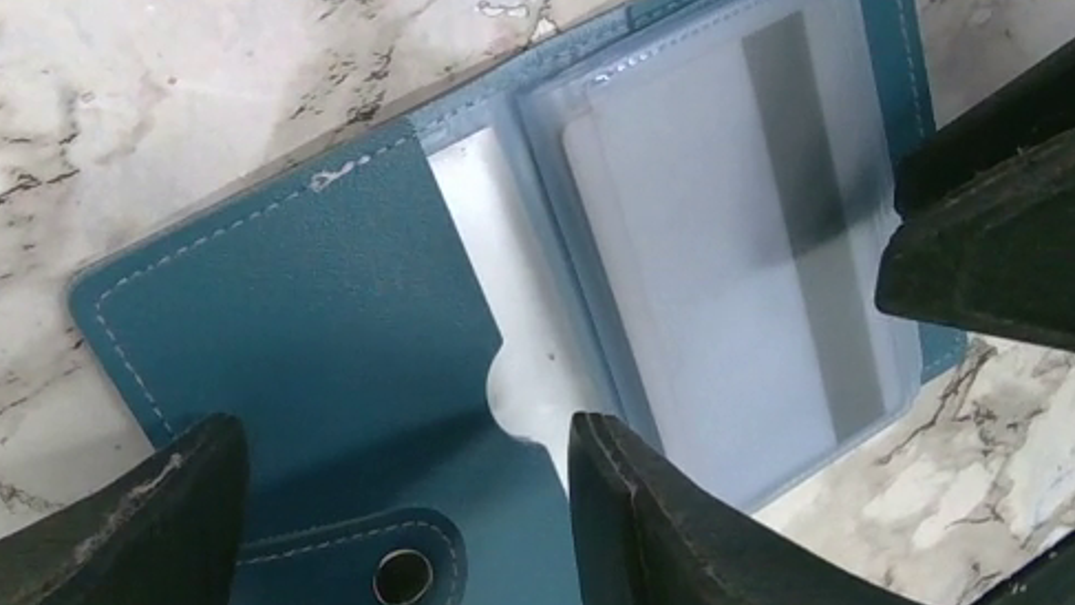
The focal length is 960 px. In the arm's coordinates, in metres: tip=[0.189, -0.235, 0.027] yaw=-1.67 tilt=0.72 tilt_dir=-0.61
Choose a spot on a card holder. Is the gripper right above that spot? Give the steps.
Card holder: at (288, 314)
Spot straight below the gripper: (384, 409)
Gap right in the image ≈ -0.015 m
Gap up in the image ≈ 0.018 m
Image right, in the arm's axes = (cos(yaw), sin(yaw)) = (cos(-1.67), sin(-1.67)) = (-0.099, -0.995)
Image up, in the arm's axes = (-sin(yaw), cos(yaw)) = (0.995, -0.099)
Move = gap right × image right + gap up × image up = -0.015 × (-0.099, -0.995) + 0.018 × (0.995, -0.099) = (0.019, 0.013) m
Target = tip + move = (0.189, -0.235) + (0.019, 0.013) = (0.208, -0.222) m
Length of the move = √(0.019² + 0.013²) = 0.023 m
Lined up (within 0.02 m)? 0.023 ≥ 0.02, so no
